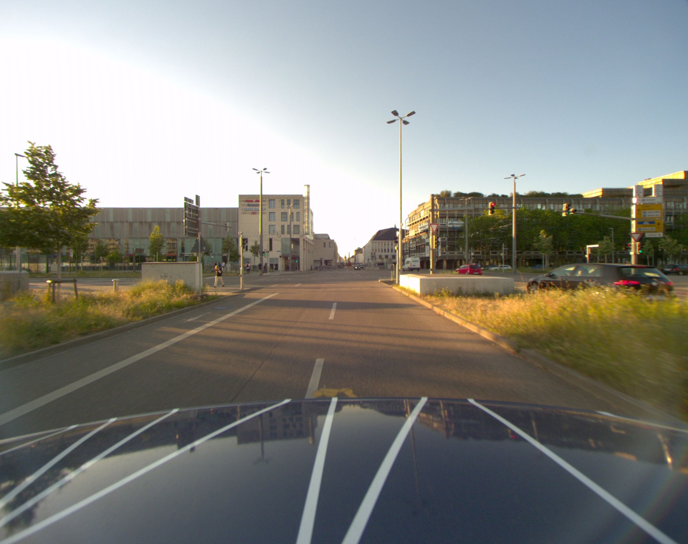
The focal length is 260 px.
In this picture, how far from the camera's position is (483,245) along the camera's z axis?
80.7m

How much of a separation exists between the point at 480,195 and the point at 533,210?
49.5 feet

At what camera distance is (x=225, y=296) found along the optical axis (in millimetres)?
13401

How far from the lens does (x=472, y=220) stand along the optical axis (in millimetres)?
67406

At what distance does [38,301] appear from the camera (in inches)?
365

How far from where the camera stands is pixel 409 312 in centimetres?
862

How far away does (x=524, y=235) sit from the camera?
66822mm

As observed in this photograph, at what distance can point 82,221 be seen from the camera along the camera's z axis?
32.4ft

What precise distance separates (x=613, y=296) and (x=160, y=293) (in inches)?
544

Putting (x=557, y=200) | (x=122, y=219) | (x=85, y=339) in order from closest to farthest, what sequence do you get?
(x=85, y=339), (x=122, y=219), (x=557, y=200)

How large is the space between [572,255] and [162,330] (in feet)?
332

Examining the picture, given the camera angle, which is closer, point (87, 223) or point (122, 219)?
point (87, 223)

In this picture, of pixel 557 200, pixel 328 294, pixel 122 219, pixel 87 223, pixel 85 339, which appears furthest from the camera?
pixel 557 200

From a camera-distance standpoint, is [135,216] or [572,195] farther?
[572,195]

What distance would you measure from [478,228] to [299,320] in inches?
2898

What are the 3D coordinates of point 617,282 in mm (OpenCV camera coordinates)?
(7994, 300, 8045)

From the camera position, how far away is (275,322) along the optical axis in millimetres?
7588

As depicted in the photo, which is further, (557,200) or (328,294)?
(557,200)

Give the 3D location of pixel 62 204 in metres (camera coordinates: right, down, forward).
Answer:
(-10.53, -2.51, 9.48)

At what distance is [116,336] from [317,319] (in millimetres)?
4924

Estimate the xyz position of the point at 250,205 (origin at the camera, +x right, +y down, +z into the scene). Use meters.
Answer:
(-25.68, -18.15, 71.15)

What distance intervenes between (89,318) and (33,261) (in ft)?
153

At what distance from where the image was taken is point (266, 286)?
2022 centimetres
